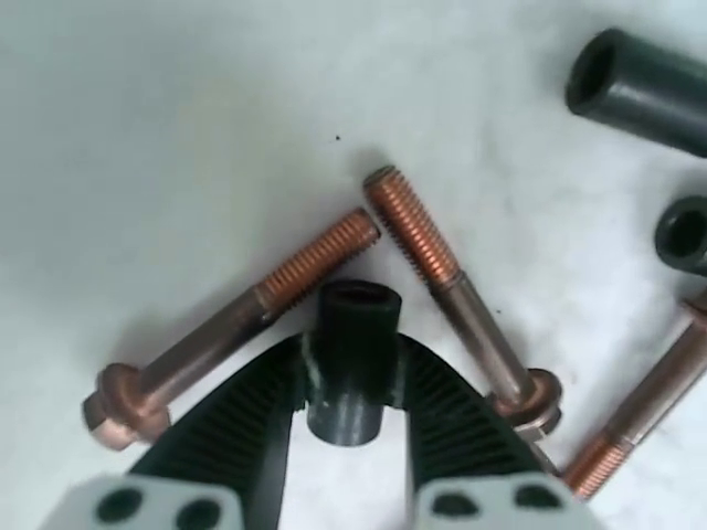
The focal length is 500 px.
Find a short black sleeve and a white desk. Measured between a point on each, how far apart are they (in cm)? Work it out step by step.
Short black sleeve: pixel (354, 321), depth ≈ 11.5 cm
White desk: pixel (166, 133), depth ≈ 12.4 cm
Gap across the image ≈ 6.5 cm
Depth gap = 12.4 − 11.5 = 0.9 cm
Straight-line distance = √(gap across the image² + depth gap²) = √(6.5² + 0.9²) = 6.6 cm
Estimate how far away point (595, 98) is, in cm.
12.5
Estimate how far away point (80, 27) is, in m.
0.116
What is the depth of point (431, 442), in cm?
9.2
